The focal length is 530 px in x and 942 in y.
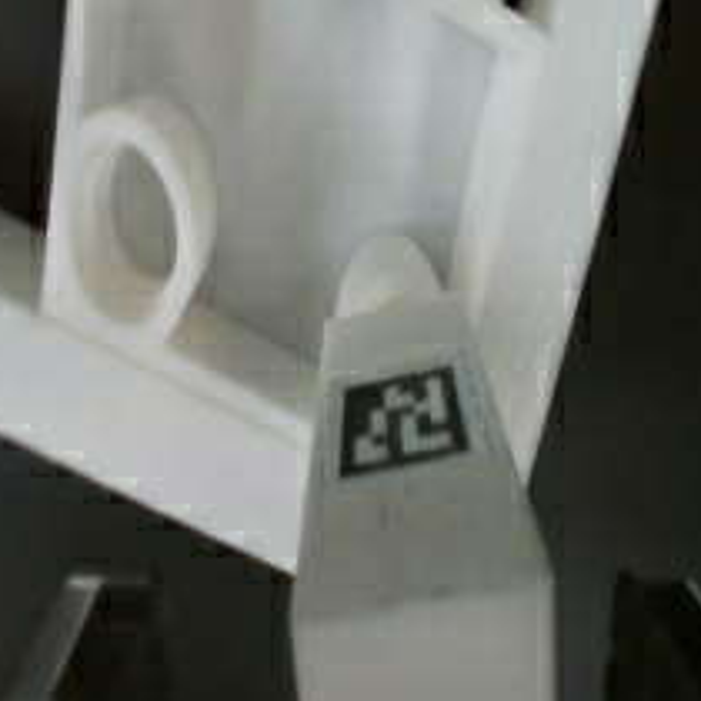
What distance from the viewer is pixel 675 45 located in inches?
5.73

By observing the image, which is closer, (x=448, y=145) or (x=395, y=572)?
(x=395, y=572)

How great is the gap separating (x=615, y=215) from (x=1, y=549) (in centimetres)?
20.2

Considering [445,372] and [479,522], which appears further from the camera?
[445,372]

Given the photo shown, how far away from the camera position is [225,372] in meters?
0.14

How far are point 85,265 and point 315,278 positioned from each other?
0.201 feet

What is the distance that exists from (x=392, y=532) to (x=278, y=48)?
0.10 m

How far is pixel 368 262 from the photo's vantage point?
144 mm

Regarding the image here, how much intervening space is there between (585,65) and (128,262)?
4.90 inches

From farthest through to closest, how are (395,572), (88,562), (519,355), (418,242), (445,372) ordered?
1. (88,562)
2. (418,242)
3. (519,355)
4. (445,372)
5. (395,572)

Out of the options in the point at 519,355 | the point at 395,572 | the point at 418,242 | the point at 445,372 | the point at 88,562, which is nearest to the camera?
the point at 395,572

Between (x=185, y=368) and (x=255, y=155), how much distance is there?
0.04m

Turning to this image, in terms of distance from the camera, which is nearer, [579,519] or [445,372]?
[445,372]

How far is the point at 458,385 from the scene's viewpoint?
0.09 meters

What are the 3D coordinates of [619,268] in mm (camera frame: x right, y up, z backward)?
(81, 14, -158)

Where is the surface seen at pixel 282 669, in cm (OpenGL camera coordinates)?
(-2.4, -6.2, -18.5)

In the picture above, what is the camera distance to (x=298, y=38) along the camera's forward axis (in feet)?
0.47

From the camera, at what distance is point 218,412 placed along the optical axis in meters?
0.14

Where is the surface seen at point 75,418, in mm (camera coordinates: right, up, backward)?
(-69, -10, -134)

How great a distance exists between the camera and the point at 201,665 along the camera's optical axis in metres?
0.18

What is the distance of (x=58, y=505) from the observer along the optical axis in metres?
0.17

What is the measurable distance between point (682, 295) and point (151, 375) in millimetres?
154

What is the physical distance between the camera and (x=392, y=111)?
14.8 cm
